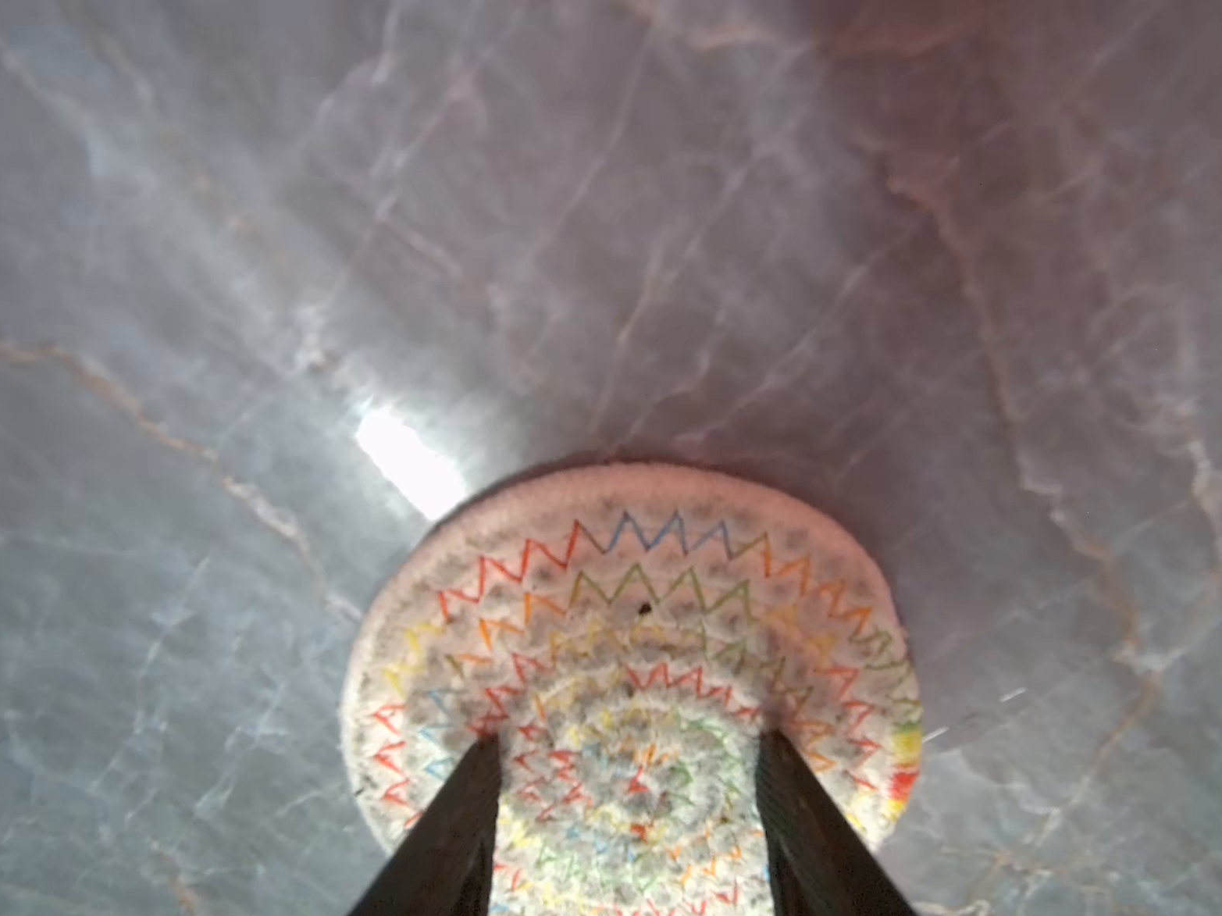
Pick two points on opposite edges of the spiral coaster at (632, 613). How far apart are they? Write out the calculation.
Real size: about 10.2 cm
Edge pixels: (342, 705), (917, 696)
Size in pixels = sqrt((917 - 342)^2 + (705 - 696)^2) = 575 px
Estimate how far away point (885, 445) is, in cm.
8.2
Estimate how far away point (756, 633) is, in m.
0.09
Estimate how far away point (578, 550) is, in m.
0.08
